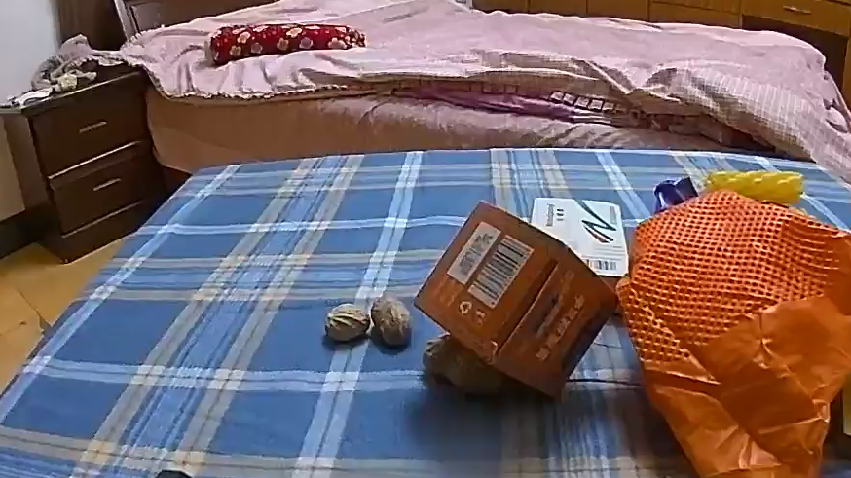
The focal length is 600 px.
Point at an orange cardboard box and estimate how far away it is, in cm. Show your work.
Location: (512, 291)
Opposite edges: (445, 251), (588, 345)
Span in pixels = sqrt((588 - 445)^2 + (345 - 251)^2) = 171 px
Real span ≈ 5.8 cm
Depth = focal length * real span / span in pixels = 600 * 5.8 / 171 = 20.4 cm
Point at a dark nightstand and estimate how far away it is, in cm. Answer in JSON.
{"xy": [91, 177], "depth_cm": 159.4}
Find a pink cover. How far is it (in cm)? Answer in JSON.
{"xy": [615, 72], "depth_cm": 94.1}
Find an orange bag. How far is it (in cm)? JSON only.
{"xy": [745, 300], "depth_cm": 17.5}
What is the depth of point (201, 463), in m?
0.192
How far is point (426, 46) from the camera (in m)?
1.477
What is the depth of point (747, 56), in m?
1.323
